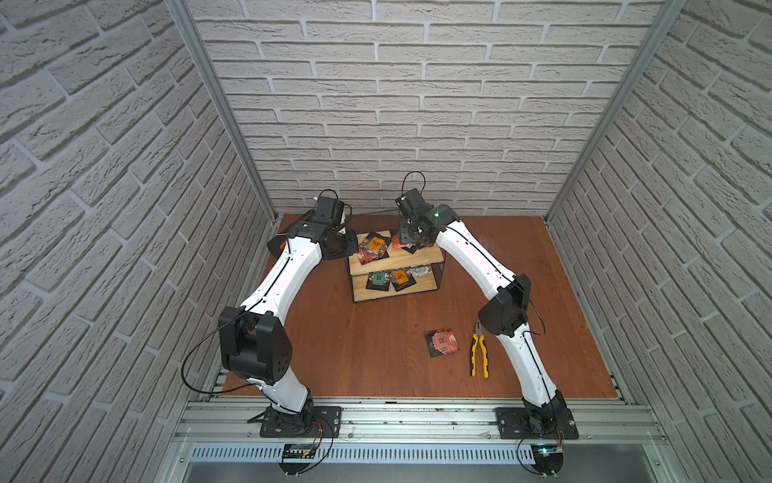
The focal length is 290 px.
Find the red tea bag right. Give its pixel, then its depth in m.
(441, 341), 0.884 m
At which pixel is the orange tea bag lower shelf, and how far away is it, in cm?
(401, 279), 100.5 cm
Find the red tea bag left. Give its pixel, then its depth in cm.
(364, 257), 88.3 cm
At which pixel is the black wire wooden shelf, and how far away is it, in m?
(382, 266), 0.878 m
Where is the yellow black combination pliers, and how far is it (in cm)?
(478, 337), 89.0 cm
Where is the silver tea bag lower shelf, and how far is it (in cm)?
(416, 271), 102.9 cm
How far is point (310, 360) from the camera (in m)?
0.853
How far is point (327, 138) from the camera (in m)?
0.996
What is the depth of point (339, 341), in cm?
89.9
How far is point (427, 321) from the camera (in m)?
0.944
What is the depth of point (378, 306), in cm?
97.1
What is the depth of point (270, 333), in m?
0.436
